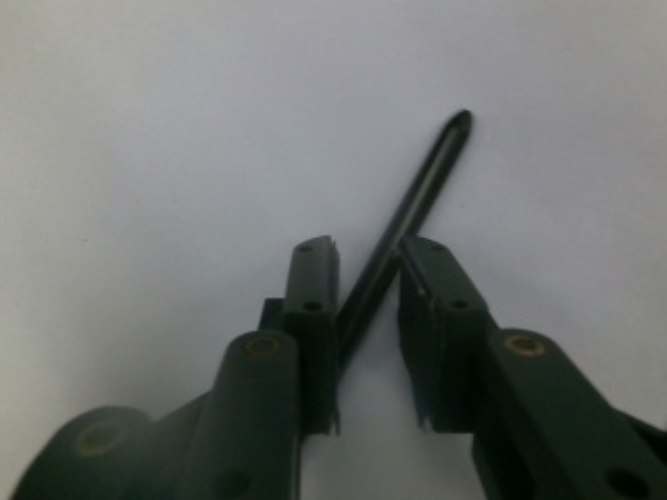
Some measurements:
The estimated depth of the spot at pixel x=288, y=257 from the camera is 11 cm.
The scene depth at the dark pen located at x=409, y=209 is 11 cm.
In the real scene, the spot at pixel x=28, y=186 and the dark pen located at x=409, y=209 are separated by 10 cm, point to point.
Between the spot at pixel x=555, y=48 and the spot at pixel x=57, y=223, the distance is 14 cm.
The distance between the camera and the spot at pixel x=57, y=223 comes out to 12 cm.
